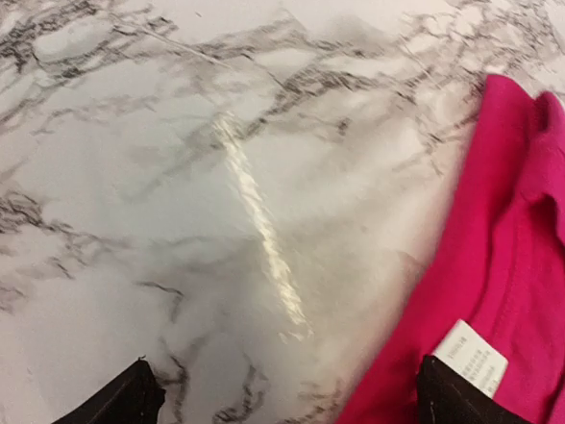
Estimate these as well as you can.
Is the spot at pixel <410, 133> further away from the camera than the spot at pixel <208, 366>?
Yes.
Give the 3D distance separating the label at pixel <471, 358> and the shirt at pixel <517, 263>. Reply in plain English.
About 4.0 cm, straight-line.
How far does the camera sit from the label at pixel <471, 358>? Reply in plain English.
The depth is 9.2 cm.
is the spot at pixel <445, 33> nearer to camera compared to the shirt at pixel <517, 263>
No.
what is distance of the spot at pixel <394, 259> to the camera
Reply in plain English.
Estimated at 11.3 cm.
